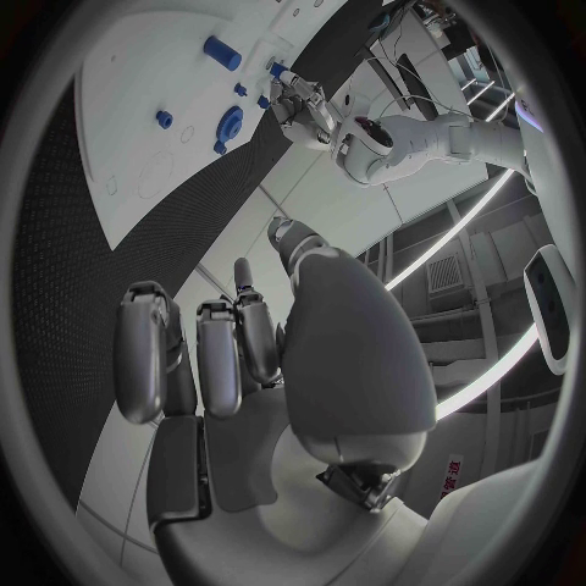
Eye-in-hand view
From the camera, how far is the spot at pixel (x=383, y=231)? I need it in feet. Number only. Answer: 5.1
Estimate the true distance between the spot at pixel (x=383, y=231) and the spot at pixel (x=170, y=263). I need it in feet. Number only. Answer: 6.0
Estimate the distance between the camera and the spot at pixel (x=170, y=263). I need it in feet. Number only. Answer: 1.4
